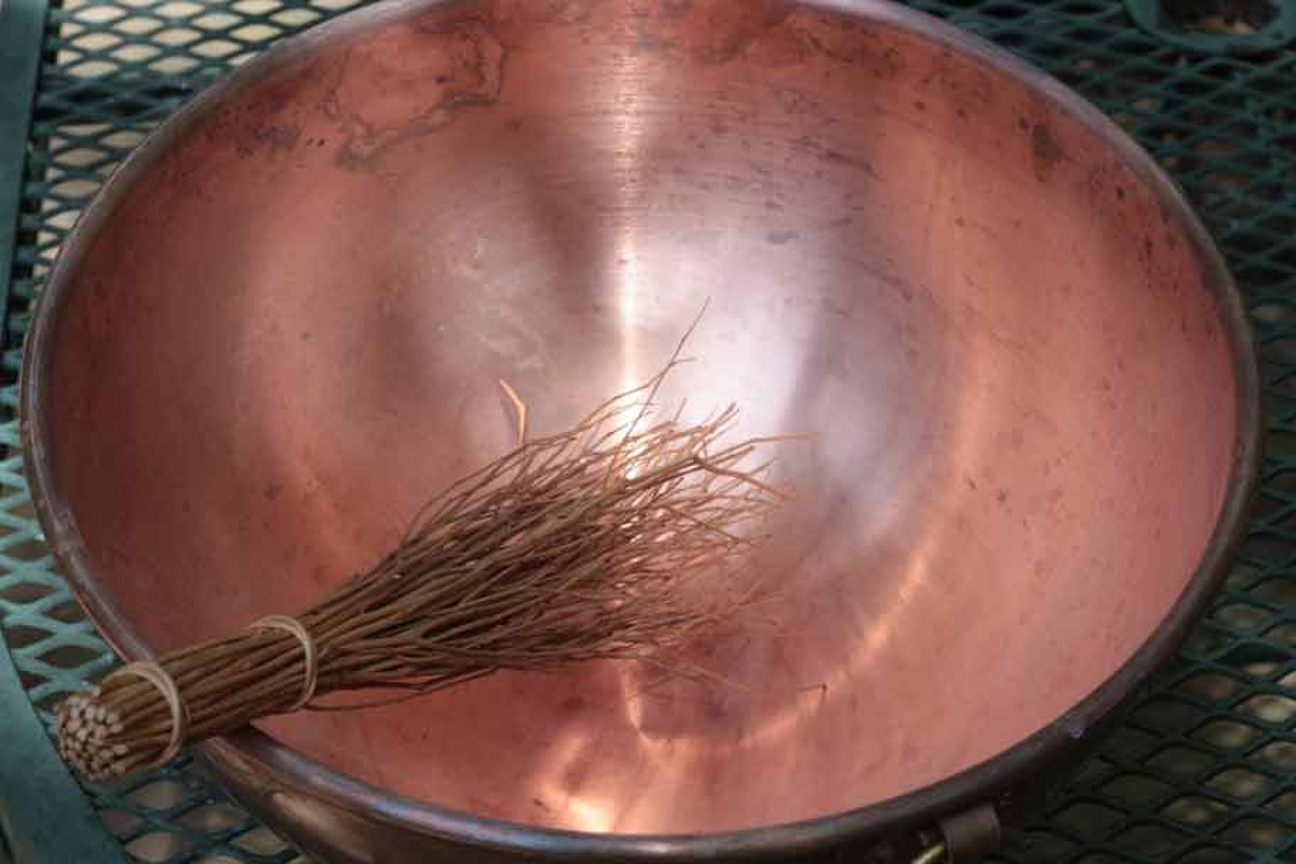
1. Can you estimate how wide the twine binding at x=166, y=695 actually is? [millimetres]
Approximately 25 millimetres.
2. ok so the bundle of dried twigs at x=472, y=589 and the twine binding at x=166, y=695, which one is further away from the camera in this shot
It would be the bundle of dried twigs.
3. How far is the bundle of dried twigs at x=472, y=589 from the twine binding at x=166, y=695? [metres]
The distance is about 0.137 metres.
